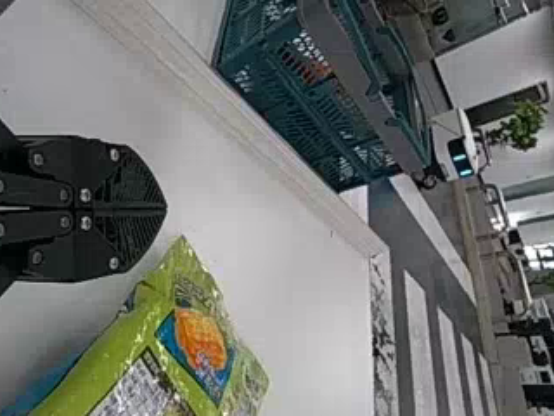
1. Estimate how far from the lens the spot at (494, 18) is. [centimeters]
830.9 centimetres
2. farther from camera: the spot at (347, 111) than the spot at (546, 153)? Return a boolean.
false
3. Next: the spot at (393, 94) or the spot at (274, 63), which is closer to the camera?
the spot at (274, 63)
